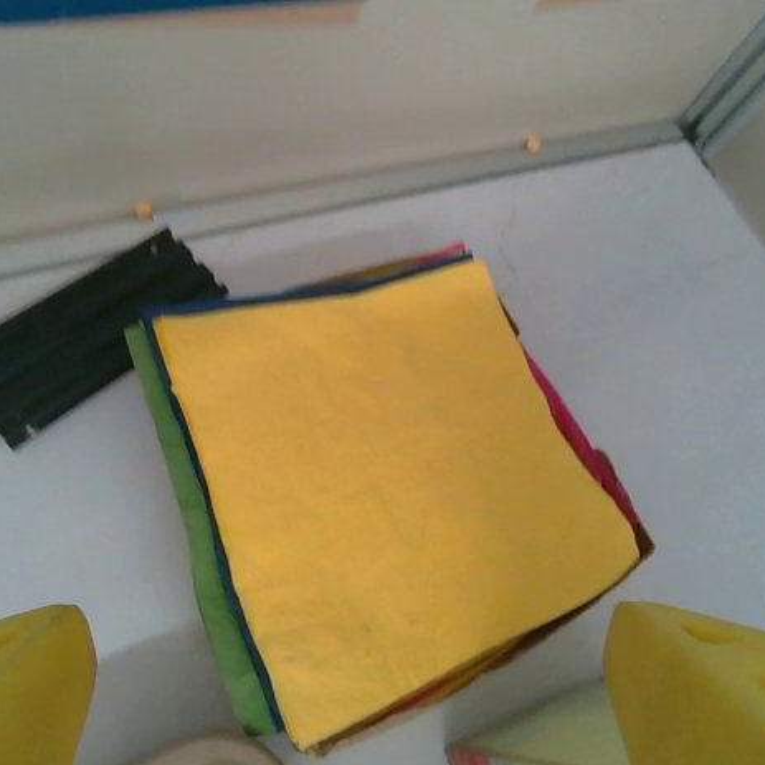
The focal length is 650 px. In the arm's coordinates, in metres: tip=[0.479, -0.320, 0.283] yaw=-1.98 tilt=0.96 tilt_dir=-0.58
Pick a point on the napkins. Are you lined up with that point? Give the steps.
Napkins: pixel (387, 496)
Where the gripper would land if lowered straight down: (236, 703)
Gap right in the picture ~ 0.067 m
Gap up in the picture ~ 0.094 m
Picture right, in the arm's axes = (cos(yaw), sin(yaw)) = (cos(-1.98), sin(-1.98)) = (-0.398, -0.917)
Picture up, in the arm's axes = (-sin(yaw), cos(yaw)) = (0.917, -0.398)
Move = gap right * picture right + gap up * picture up = 0.067 * (-0.398, -0.917) + 0.094 * (0.917, -0.398) = (0.060, -0.099) m
New position = tip + move = (0.479, -0.320) + (0.060, -0.099) = (0.539, -0.419) m
Distance to move = sqrt(0.060**2 + (-0.099)**2) = 0.116 m
Lined up (within 0.02 m)? 0.116 >= 0.02, so no
